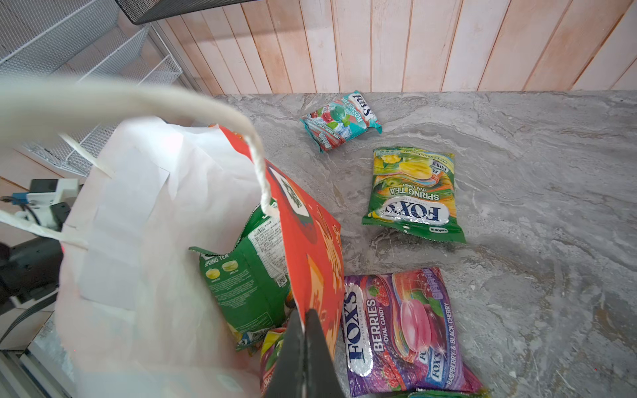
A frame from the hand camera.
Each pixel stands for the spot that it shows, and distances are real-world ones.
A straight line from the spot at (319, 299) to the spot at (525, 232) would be 0.37 meters long.
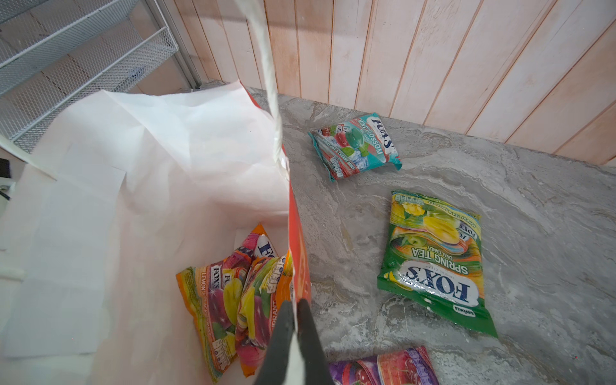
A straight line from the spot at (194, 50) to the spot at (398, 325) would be 0.73 meters long.
